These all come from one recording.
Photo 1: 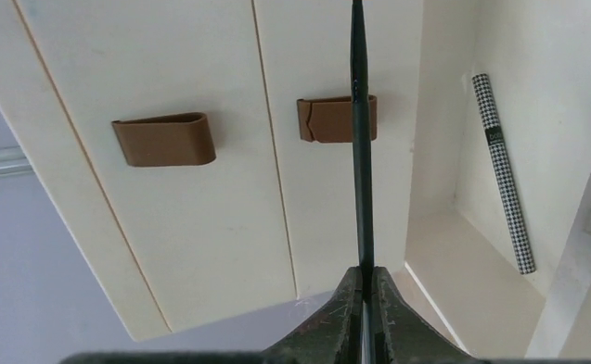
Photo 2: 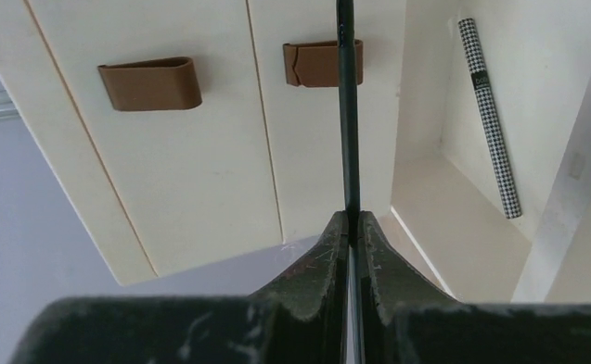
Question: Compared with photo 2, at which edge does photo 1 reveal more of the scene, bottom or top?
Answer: top

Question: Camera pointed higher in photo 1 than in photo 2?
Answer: yes

